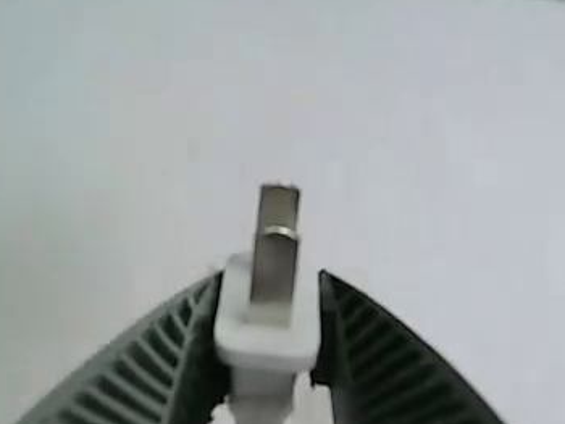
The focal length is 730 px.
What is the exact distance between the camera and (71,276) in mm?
343

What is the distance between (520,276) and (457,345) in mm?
42

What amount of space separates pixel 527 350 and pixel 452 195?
2.94 inches

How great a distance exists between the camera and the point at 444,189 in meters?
0.345

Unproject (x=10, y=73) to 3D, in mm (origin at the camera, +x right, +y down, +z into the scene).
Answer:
(-148, -76, 395)

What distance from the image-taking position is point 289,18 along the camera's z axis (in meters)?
0.394

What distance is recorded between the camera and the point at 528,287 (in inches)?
12.73

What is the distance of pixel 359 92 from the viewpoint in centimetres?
37.1

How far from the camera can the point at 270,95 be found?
373mm

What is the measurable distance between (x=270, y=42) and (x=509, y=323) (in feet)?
0.609

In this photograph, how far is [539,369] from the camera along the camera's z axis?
310 millimetres

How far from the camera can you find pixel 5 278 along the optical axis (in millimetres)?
345

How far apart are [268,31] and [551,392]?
22.3cm

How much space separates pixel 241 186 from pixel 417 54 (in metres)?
0.117

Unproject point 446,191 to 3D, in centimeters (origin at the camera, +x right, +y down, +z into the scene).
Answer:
(7.7, -1.0, 34.4)

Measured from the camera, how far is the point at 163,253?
0.344 metres

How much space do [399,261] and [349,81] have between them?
0.330 ft

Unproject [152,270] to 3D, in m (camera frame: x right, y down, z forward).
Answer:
(-0.060, 0.027, 0.341)
